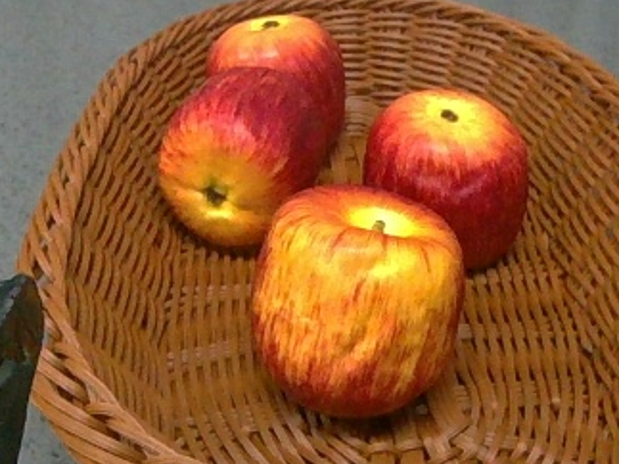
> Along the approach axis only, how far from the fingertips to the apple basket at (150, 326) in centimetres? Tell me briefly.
That'd be 12.7 cm.
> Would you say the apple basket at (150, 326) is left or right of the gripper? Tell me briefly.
Left, as far as I can tell.
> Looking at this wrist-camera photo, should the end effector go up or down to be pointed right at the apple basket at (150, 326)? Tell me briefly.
Move down in the image.
